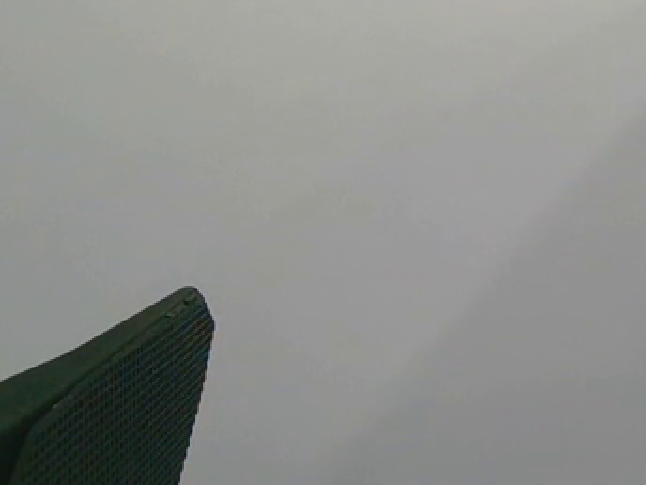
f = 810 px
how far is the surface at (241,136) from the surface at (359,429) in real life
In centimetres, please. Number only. 25.6
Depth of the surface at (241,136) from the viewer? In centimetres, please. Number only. 65.6
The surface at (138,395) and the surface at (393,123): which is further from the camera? surface at (393,123)
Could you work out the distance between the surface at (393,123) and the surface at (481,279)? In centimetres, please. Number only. 15.5
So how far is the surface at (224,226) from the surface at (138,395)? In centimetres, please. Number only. 53.7
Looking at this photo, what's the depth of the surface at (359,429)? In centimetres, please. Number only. 67.2
